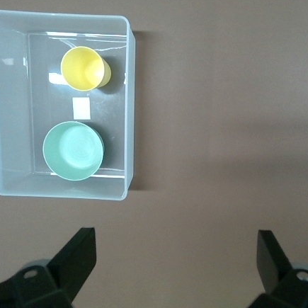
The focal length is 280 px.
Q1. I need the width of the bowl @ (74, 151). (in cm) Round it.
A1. About 12 centimeters.

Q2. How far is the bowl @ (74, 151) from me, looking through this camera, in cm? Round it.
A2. 58 centimeters or so.

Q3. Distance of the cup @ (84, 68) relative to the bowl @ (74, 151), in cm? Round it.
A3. They're about 18 centimeters apart.

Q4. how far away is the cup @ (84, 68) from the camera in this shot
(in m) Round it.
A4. 0.55 meters from the camera.

